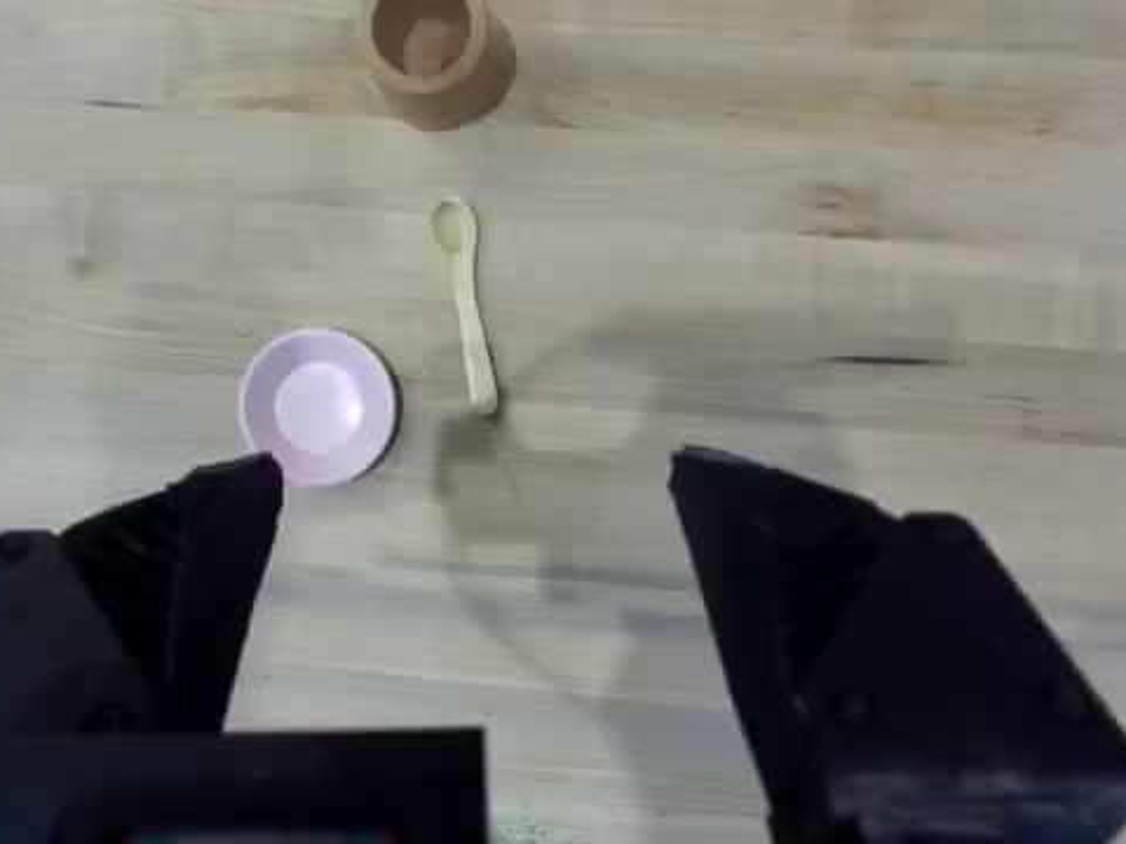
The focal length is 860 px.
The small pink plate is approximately 7.8 centimeters in width.
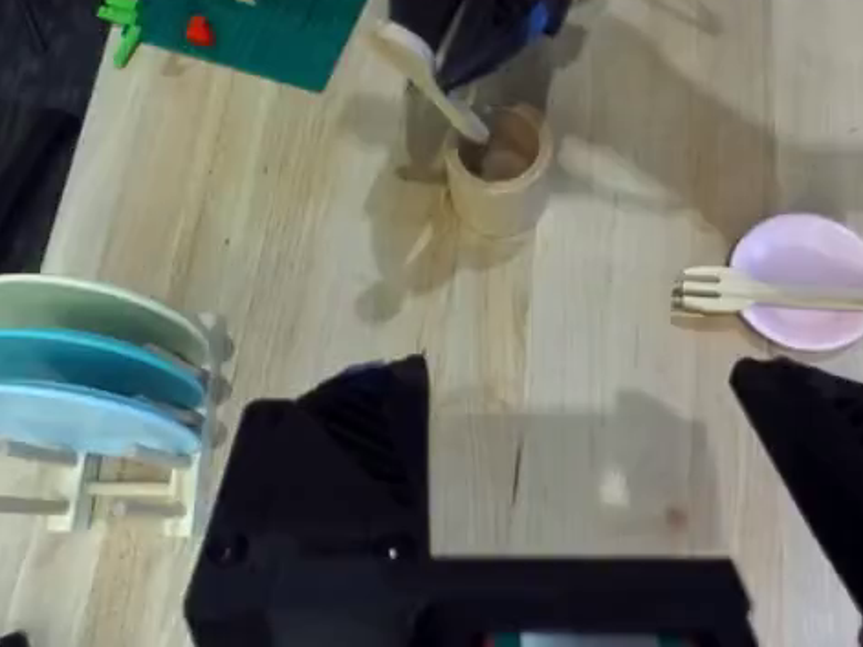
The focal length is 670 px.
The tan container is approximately 5.2 centimeters in width.
